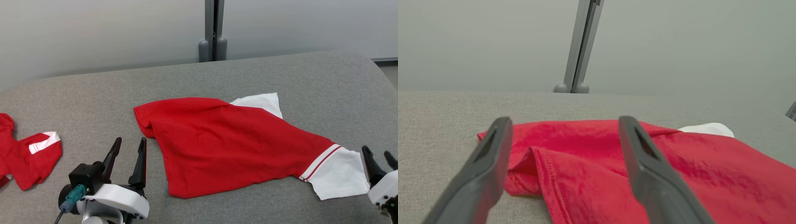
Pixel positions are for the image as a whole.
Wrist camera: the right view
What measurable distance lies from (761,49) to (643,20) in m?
0.48

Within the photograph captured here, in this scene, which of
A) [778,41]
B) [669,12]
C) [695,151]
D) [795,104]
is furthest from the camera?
[795,104]

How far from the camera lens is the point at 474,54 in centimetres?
63.8

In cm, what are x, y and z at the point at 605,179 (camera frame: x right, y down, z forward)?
(0.8, 6.3, 25.8)

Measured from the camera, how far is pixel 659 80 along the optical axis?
903 millimetres

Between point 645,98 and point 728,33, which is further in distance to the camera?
point 728,33

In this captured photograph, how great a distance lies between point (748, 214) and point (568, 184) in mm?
187

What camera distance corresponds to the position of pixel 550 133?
32.0 centimetres

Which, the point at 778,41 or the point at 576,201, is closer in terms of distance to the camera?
the point at 576,201

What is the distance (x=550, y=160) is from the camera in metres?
0.24

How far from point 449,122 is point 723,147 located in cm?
34.0

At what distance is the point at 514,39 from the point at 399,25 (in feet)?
0.84

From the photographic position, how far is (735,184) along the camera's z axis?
300 millimetres

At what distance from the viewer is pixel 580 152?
322mm

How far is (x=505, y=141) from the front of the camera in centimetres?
9.1

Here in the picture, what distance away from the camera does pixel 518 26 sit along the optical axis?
0.64m

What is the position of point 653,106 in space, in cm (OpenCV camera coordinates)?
(10.3, -1.0, 50.7)

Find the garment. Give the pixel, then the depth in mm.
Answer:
[713,192], 293 mm
